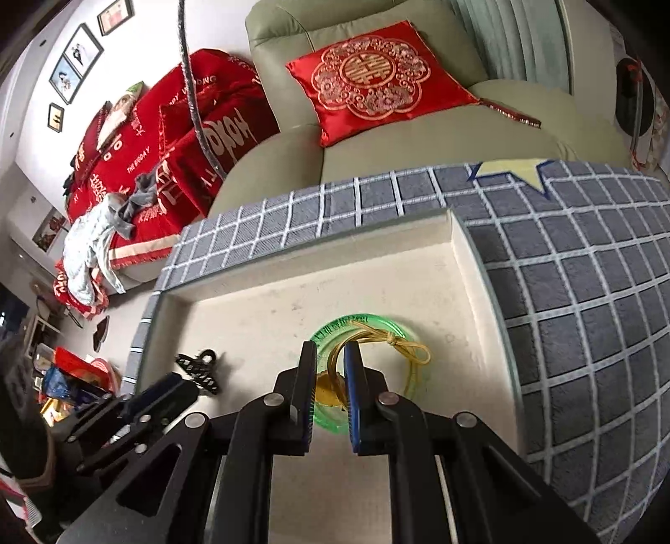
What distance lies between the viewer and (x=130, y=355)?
261 millimetres

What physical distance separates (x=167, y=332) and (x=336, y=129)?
557 millimetres

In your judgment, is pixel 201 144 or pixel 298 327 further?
pixel 201 144

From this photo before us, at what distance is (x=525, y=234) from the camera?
0.503 feet

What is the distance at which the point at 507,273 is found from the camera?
0.147 meters

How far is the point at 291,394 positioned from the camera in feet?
0.272

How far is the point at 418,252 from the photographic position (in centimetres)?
18.0

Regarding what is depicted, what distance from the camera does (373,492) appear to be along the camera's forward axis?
10.8 cm

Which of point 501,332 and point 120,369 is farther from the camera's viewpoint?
point 120,369

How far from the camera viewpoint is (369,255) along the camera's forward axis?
189 mm

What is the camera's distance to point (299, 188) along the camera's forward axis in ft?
1.486

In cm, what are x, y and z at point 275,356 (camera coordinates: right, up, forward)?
(-3.9, -5.2, 18.1)

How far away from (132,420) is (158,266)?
1.203 metres

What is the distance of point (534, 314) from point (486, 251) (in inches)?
2.32

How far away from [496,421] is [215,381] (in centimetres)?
20.0

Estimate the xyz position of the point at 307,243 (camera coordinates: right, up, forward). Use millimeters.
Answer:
(-15, 31, 188)

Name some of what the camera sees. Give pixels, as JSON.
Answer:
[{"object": "yellow cord necklace", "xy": [402, 341]}]

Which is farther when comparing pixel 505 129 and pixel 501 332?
pixel 505 129
